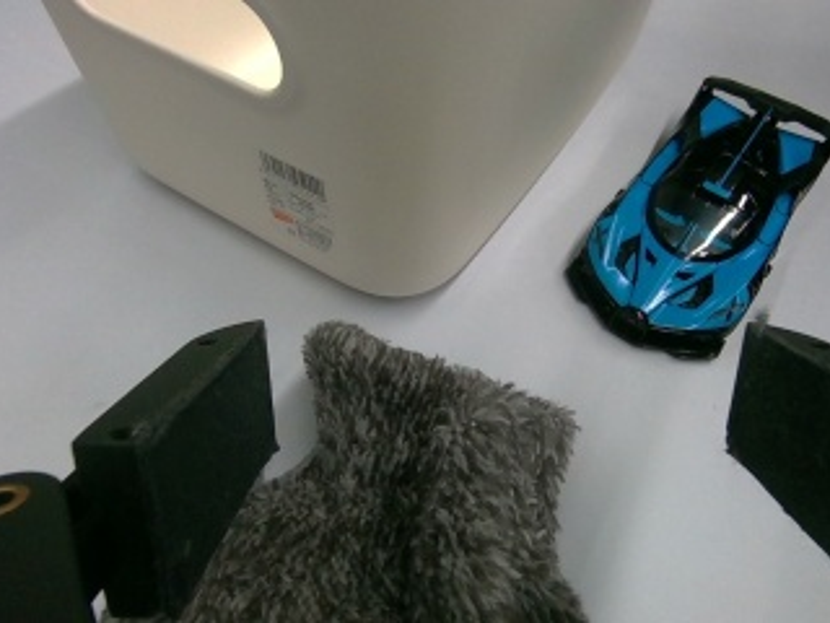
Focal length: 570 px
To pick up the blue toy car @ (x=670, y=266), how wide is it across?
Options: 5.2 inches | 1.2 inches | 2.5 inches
2.5 inches

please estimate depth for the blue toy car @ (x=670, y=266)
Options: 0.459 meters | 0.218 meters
0.218 meters

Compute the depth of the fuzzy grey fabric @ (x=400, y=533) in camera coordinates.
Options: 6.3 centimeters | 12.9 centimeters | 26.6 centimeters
12.9 centimeters

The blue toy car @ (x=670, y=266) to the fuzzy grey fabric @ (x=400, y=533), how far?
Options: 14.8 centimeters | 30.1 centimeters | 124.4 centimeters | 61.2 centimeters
14.8 centimeters

